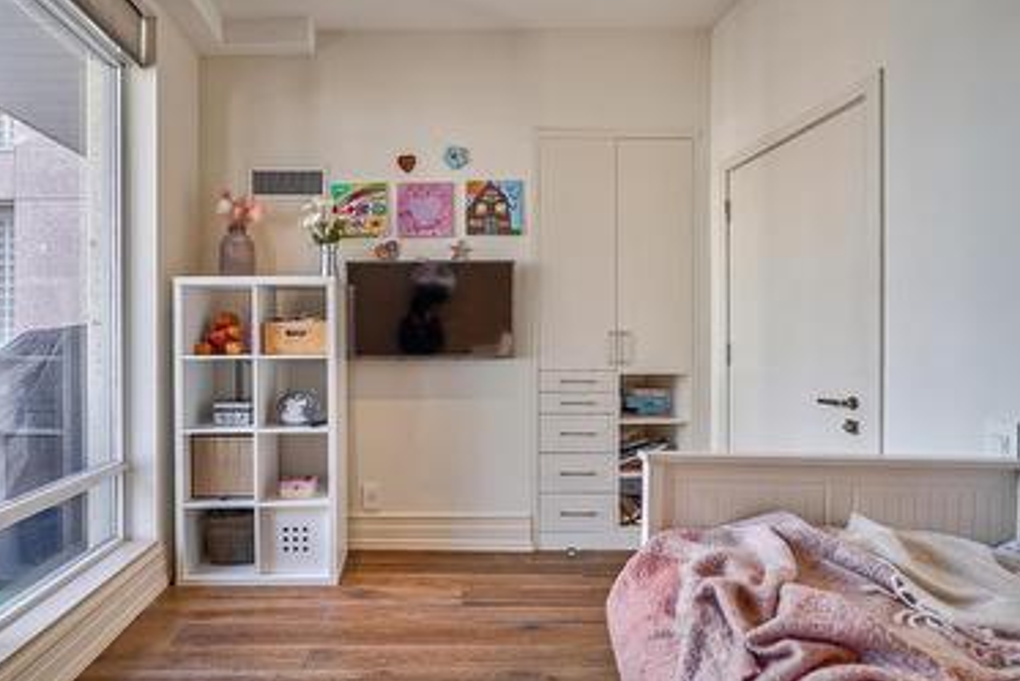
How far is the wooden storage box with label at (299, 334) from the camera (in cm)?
301.2
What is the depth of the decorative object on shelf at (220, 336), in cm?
305.3
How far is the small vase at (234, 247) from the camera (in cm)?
321.5
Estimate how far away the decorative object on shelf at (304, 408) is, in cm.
307.8
